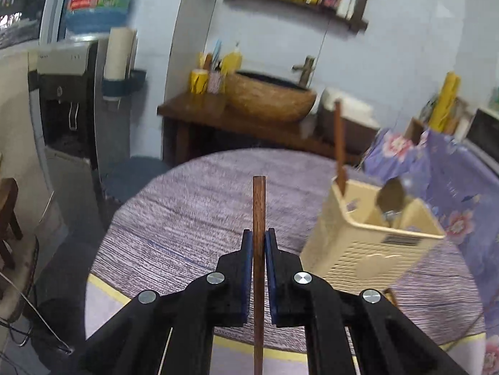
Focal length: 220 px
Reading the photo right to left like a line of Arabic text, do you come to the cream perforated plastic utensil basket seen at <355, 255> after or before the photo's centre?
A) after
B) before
B)

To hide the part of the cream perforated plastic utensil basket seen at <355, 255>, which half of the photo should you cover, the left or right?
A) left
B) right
B)

